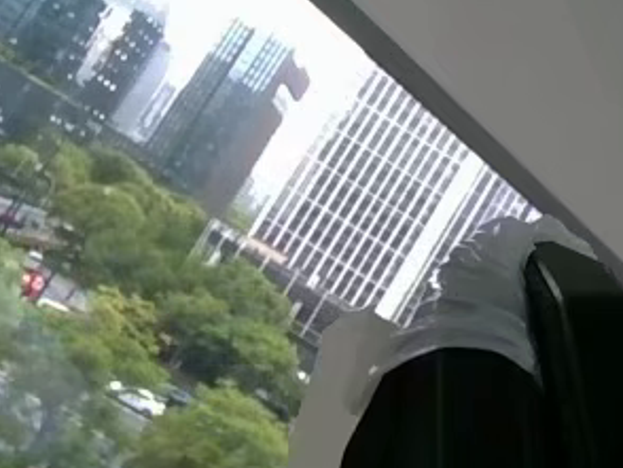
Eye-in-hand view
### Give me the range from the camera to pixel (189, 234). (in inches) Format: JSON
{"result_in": 35.9}

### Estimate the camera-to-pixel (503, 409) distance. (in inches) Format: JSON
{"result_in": 2.6}

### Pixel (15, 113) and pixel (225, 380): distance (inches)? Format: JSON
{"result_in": 14.2}

